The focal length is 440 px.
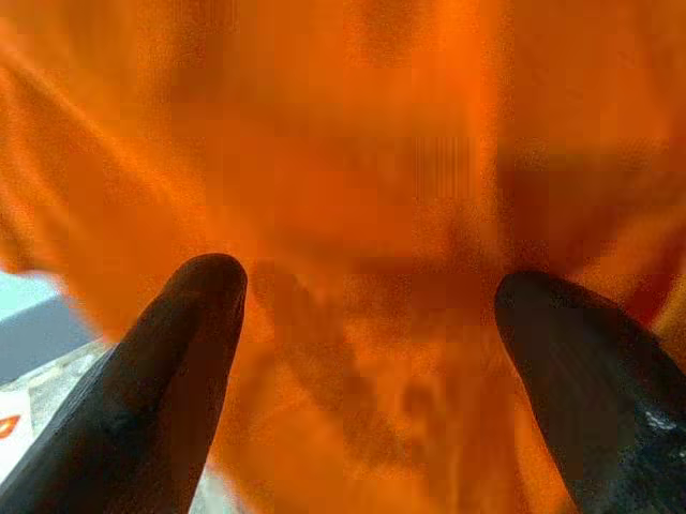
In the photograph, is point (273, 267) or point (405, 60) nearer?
point (405, 60)

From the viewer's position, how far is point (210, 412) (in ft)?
0.251

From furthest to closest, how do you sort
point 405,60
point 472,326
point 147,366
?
point 472,326, point 405,60, point 147,366

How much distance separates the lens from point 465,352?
111 millimetres

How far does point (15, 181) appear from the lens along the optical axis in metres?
0.117

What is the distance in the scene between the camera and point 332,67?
8.7cm

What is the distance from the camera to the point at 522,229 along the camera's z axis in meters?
0.093

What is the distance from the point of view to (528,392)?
8.6cm

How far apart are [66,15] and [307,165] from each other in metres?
0.058

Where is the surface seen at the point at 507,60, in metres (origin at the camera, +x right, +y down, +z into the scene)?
(0.030, -0.037, 0.080)

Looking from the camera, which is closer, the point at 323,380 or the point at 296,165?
the point at 296,165

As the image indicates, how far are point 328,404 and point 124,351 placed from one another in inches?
2.88

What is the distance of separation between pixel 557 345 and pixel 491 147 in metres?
0.039

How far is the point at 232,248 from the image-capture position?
0.358 ft

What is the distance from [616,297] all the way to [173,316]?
0.290 feet

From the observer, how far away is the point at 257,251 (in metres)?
0.108

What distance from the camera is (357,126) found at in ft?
0.299

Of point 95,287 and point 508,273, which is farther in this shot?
point 95,287

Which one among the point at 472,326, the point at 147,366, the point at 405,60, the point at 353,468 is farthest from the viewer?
the point at 353,468

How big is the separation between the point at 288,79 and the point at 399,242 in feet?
0.138

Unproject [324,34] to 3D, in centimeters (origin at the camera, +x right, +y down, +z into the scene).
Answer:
(-0.4, -4.3, 8.4)

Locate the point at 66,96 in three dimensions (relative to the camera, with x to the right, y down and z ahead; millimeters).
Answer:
(-65, -38, 101)

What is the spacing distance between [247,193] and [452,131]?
0.155 feet
